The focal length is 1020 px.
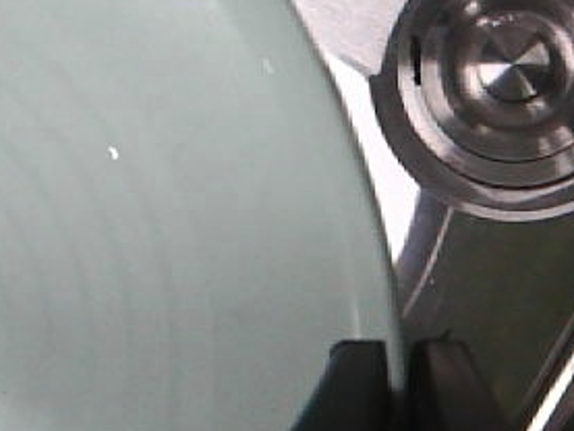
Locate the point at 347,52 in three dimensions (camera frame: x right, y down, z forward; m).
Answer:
(0.027, -0.074, 0.461)

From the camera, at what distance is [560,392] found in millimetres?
272

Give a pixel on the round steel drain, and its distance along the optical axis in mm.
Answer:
(519, 69), 427 mm

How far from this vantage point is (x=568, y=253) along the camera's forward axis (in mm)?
416

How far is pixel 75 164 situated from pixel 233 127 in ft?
0.083

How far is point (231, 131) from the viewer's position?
0.136 metres

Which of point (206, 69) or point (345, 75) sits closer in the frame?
point (206, 69)

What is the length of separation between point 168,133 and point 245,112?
1.2cm

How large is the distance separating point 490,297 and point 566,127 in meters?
0.079

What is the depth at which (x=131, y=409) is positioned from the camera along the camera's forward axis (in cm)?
14.8

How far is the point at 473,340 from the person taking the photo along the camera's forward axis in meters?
0.432

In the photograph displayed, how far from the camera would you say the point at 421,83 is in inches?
17.57

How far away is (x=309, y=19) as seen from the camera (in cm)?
46.8

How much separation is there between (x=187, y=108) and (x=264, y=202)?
0.016m

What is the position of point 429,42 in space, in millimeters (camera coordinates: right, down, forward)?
(63, -76, 444)

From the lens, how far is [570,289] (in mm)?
415

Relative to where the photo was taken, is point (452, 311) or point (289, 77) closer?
point (289, 77)
